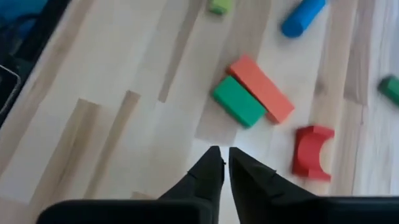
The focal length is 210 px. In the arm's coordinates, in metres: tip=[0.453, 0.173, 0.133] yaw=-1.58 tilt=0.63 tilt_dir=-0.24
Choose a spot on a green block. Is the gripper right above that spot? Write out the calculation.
Green block: pixel (237, 101)
Where the gripper would land: (197, 165)
Error right in the image ≈ 0.043 m
Error up in the image ≈ 0.070 m
Image right, in the arm's axes = (cos(yaw), sin(yaw)) = (cos(-1.58), sin(-1.58)) = (-0.009, -1.000)
Image up, in the arm's axes = (-sin(yaw), cos(yaw)) = (1.000, -0.009)
Move = error right * image right + error up * image up = 0.043 * (-0.009, -1.000) + 0.070 * (1.000, -0.009) = (0.070, -0.044) m
New position = tip + move = (0.453, 0.173) + (0.070, -0.044) = (0.523, 0.129) m
Distance to move = sqrt(0.070^2 + (-0.044)^2) = 0.083 m
Lined up (within 0.02 m)? 0.083 >= 0.02, so no
